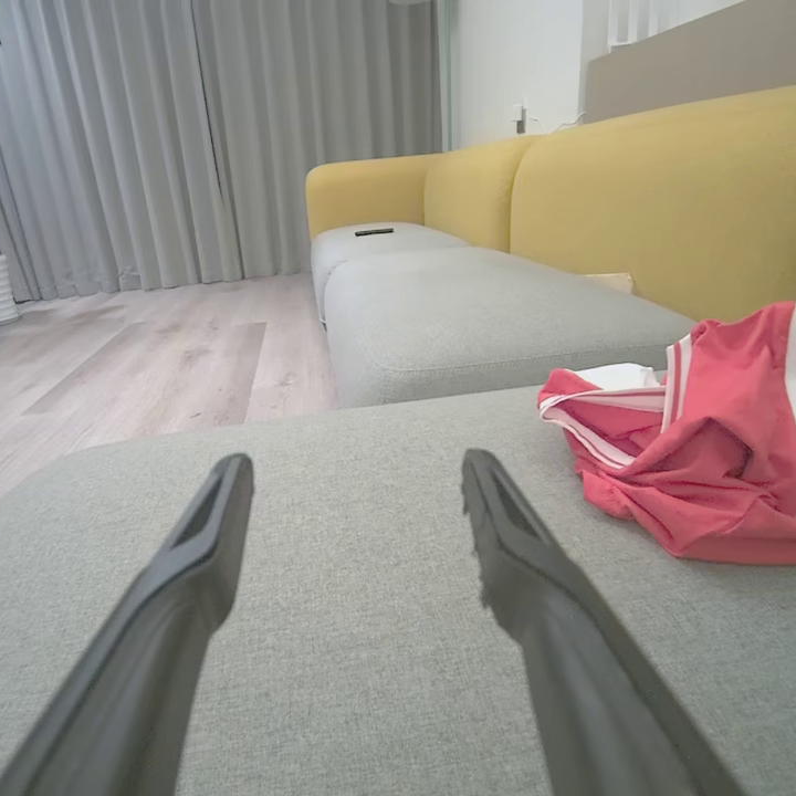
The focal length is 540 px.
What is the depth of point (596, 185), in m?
1.186
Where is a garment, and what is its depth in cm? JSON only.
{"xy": [739, 454], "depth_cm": 27.1}
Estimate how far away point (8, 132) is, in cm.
334.8
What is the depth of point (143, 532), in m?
0.373
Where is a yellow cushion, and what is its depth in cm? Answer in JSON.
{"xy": [473, 173], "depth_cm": 200.2}
